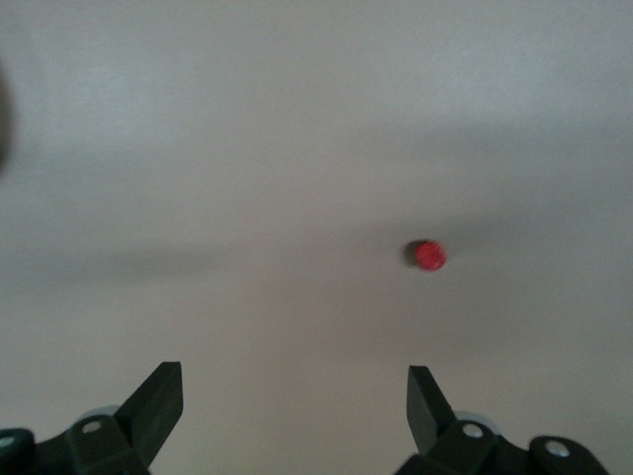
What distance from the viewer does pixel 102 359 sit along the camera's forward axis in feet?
1.361

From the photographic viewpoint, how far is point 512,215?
0.395 meters

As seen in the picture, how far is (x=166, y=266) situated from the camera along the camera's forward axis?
38.6 centimetres

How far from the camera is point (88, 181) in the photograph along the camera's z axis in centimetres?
35.5

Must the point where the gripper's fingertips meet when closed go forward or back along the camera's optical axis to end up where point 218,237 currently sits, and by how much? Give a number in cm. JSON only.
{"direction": "forward", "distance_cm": 21.7}

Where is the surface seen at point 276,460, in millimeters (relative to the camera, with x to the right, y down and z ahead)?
(-54, 273, 475)

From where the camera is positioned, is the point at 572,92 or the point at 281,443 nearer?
the point at 572,92

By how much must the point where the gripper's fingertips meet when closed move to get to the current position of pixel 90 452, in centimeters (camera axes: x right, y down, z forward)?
(-4.5, -1.1, -7.2)

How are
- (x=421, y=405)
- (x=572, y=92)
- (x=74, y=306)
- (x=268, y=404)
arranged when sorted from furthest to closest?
(x=268, y=404)
(x=74, y=306)
(x=572, y=92)
(x=421, y=405)

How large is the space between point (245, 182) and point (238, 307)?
5.23 inches

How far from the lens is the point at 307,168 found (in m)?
0.365

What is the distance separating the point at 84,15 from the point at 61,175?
0.455ft

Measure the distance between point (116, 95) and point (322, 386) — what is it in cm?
36.6

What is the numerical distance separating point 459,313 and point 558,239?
130 millimetres

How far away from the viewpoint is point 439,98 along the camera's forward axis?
35.3 centimetres

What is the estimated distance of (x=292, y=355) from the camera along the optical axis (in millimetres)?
429

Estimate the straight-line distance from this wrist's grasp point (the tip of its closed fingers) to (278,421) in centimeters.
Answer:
33.1

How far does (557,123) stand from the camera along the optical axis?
0.368 metres

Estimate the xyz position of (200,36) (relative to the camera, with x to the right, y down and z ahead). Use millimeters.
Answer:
(-102, -175, 324)

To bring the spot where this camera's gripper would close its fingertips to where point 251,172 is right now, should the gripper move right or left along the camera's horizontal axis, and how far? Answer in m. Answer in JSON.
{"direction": "left", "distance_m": 0.054}

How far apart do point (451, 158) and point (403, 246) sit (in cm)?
9.9

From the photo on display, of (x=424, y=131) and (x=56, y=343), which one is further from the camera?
(x=56, y=343)

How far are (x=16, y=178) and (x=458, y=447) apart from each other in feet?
1.374

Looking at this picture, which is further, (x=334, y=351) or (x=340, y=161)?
(x=334, y=351)

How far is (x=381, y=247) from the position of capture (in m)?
0.396

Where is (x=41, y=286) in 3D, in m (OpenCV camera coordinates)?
(-0.282, 0.045, 0.384)

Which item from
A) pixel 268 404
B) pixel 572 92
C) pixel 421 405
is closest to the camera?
pixel 421 405
